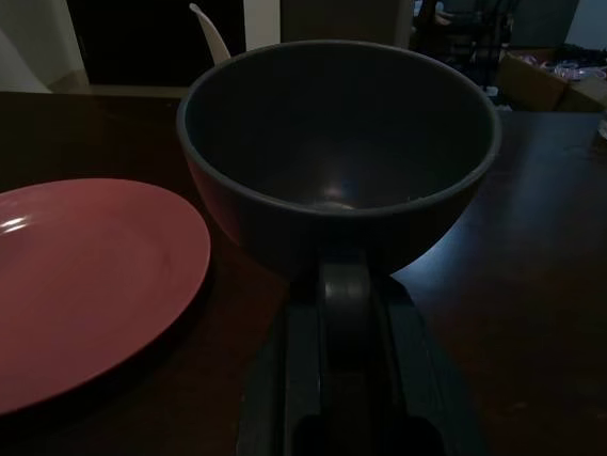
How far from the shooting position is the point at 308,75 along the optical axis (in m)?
0.16

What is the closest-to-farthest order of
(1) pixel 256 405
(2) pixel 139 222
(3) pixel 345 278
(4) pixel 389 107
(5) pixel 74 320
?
(1) pixel 256 405
(3) pixel 345 278
(4) pixel 389 107
(5) pixel 74 320
(2) pixel 139 222

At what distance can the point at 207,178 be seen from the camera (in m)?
0.10

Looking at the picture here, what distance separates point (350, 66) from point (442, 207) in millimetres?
84

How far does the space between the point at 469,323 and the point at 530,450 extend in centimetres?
6.4

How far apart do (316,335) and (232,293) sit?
161 millimetres

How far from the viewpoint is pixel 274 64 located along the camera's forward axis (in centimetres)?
15.7

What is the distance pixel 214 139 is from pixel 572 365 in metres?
0.19

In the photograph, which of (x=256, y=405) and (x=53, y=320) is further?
(x=53, y=320)

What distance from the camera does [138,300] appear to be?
0.22 meters

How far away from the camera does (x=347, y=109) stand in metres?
0.17

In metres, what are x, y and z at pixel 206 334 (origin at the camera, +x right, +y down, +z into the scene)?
(-0.047, 0.052, 0.209)

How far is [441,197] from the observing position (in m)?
0.10

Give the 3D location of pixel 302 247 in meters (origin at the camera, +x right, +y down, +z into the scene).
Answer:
(0.000, 0.005, 0.104)

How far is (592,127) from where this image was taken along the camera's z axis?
43.3 centimetres

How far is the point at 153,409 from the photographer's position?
0.18m

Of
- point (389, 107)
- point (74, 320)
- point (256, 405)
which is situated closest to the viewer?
point (256, 405)

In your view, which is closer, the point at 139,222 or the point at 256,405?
the point at 256,405

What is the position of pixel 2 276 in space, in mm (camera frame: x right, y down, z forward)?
(-173, 28, 244)

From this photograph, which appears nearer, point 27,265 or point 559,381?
point 559,381

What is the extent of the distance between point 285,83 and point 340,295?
0.10 metres

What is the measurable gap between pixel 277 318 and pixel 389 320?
2.2 centimetres

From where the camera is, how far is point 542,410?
0.600 feet
